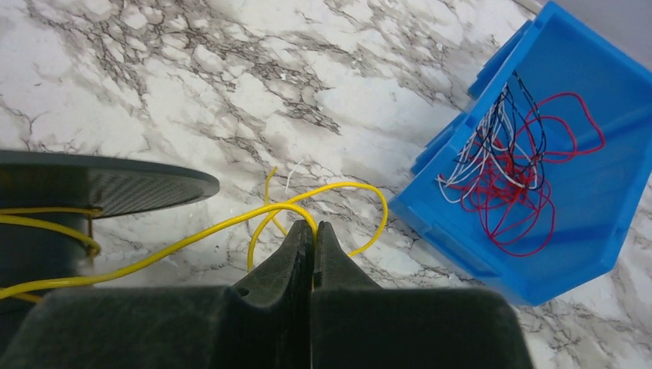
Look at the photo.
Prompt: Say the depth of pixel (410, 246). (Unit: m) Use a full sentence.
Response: The depth at pixel (410, 246) is 0.340 m.

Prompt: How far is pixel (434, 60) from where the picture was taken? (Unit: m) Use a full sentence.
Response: The camera is separated from pixel (434, 60) by 0.413 m.

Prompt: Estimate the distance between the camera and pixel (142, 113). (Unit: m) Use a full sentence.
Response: From the look of it, pixel (142, 113) is 0.334 m from the camera.

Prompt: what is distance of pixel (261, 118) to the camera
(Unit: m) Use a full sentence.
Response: The camera sees pixel (261, 118) at a depth of 0.353 m.

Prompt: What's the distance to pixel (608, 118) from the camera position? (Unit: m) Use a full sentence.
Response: The estimated depth of pixel (608, 118) from the camera is 0.344 m.

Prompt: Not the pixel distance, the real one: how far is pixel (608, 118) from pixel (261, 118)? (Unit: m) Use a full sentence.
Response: The segment joining pixel (608, 118) and pixel (261, 118) has a length of 0.364 m.

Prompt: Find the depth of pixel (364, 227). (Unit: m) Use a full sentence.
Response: The camera is separated from pixel (364, 227) by 0.338 m.

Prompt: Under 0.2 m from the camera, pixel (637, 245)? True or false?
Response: False.

